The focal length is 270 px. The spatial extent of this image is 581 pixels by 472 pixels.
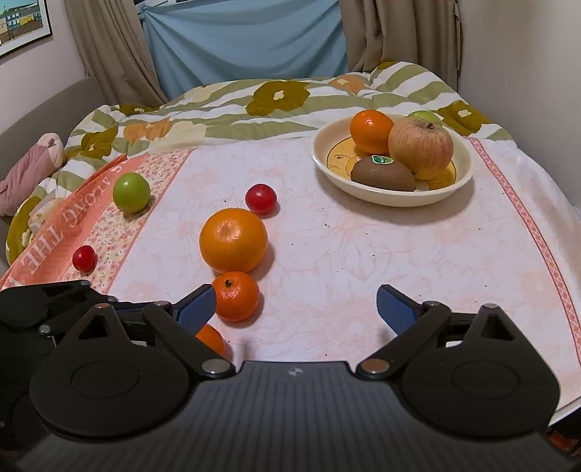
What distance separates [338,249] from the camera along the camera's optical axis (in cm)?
23.8

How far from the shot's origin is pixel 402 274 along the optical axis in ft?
0.685

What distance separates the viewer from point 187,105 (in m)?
1.176

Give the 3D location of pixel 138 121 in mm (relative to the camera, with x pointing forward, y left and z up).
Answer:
(1077, 743, 488)

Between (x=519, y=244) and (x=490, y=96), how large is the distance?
1.152 m

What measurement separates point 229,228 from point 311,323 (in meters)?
0.097

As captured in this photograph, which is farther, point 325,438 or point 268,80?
point 268,80

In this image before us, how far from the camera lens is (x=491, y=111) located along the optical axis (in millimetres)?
935

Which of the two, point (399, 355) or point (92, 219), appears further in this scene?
point (92, 219)

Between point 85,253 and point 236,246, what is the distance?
0.210 metres

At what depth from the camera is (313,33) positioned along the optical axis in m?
1.241

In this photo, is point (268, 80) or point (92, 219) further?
point (268, 80)

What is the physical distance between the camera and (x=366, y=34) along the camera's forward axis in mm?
992

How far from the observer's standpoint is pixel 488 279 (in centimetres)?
18.7

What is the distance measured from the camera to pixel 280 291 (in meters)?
0.214

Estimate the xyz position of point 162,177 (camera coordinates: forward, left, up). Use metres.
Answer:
(0.383, 0.205, 0.072)

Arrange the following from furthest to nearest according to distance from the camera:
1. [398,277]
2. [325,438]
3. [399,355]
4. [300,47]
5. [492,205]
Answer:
[300,47] > [492,205] > [398,277] > [399,355] > [325,438]

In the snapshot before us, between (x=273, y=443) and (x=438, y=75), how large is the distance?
1645 mm

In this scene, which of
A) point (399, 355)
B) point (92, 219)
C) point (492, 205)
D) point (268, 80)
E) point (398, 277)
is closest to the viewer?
point (399, 355)

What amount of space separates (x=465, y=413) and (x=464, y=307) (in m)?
0.176

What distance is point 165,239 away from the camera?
0.279 meters

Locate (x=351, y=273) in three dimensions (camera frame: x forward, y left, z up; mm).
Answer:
(218, -47, -41)

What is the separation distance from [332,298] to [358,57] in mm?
1357
